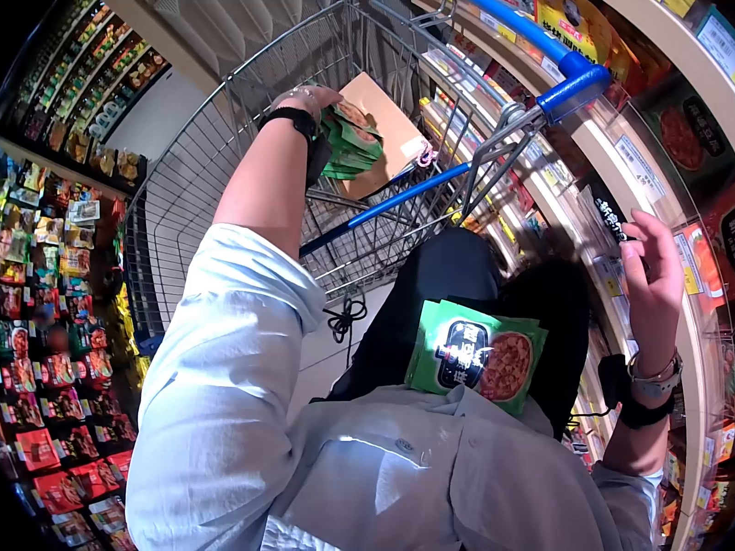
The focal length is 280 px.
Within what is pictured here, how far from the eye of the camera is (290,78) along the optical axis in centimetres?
52.7

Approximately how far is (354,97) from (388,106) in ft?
0.307

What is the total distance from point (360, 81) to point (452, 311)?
18.81 inches

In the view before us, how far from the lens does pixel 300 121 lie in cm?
26.2

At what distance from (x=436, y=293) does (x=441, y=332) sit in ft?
0.223

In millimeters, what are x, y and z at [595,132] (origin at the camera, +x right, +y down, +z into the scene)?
(266, -171, 219)

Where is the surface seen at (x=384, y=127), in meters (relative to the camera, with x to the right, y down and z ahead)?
(0.027, -0.262, 0.451)

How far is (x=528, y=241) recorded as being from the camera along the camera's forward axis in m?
0.588

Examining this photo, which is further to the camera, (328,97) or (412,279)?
(412,279)

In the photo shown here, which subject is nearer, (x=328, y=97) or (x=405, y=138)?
(x=328, y=97)

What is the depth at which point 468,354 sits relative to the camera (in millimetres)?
327

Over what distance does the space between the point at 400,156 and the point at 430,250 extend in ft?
0.540

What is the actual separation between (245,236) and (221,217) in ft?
0.110

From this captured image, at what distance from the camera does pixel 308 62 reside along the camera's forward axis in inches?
19.74

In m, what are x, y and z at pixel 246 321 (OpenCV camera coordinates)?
(-0.071, 0.026, 0.152)

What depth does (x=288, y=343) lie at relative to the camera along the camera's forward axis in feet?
0.597

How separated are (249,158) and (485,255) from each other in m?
0.361

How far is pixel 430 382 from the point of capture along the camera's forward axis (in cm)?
33.7

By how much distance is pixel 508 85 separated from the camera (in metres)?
0.388

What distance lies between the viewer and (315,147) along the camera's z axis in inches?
12.25

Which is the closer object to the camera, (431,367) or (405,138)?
(431,367)
